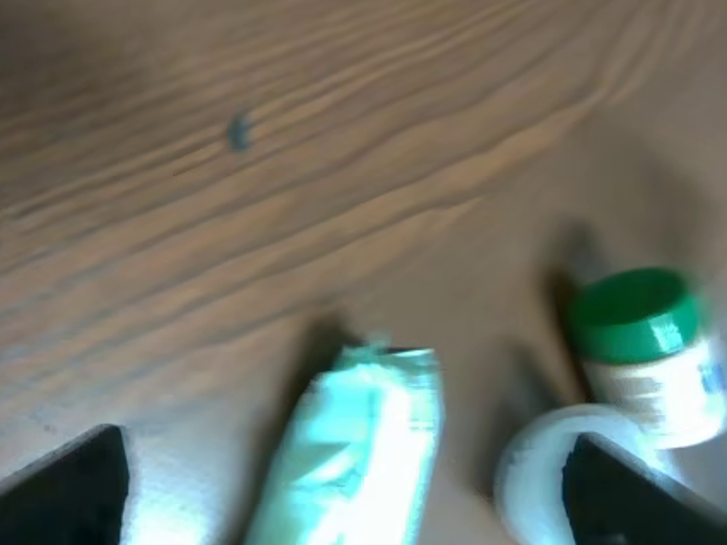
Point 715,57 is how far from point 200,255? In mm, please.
463 millimetres
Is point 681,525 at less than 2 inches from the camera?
no
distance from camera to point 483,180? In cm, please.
30.3 centimetres
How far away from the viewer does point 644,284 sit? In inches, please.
12.3 inches
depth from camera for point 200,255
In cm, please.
21.3 centimetres
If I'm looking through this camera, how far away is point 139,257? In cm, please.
19.9 centimetres
